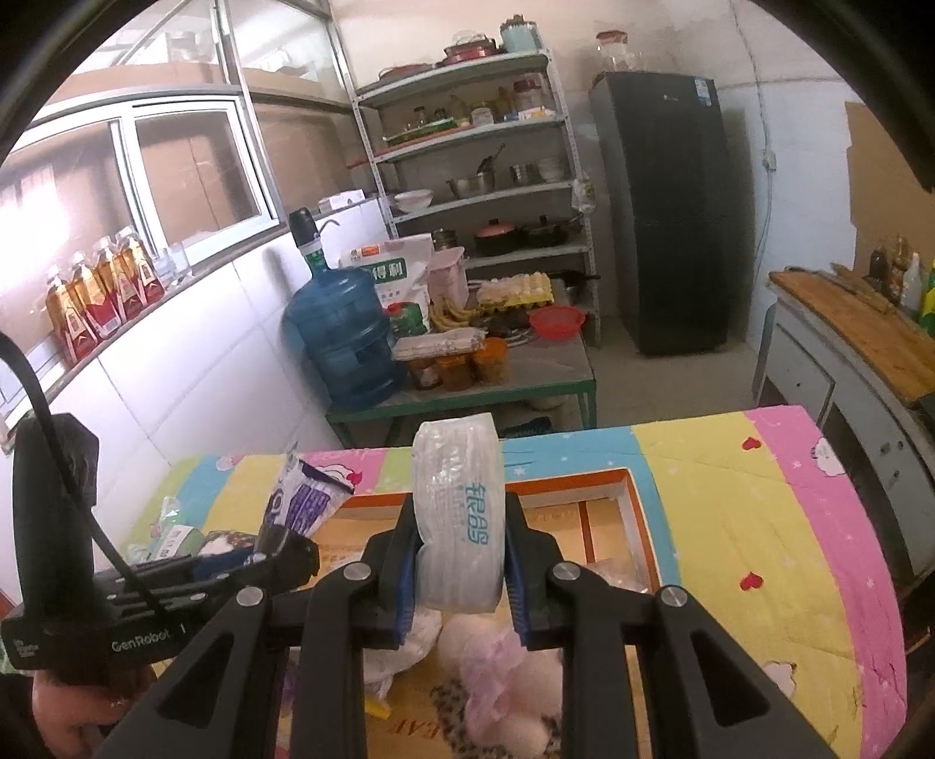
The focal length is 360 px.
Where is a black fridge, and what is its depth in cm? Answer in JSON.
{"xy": [661, 211], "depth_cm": 128.7}
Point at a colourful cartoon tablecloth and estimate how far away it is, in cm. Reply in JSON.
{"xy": [760, 526], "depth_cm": 19.8}
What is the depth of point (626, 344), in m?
1.89
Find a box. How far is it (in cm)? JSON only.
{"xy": [643, 526], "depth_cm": 21.2}
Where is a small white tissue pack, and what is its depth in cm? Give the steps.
Position in the image: (459, 514)
Opposite edges: (415, 516), (505, 512)
Span in pixels = sqrt((505 - 415)**2 + (516 - 512)**2) = 90 px
True span ~ 2.5 cm
Distance = focal length * true span / span in pixels = 360 * 2.5 / 90 = 10.0 cm
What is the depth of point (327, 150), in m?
1.46
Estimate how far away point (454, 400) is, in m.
0.97
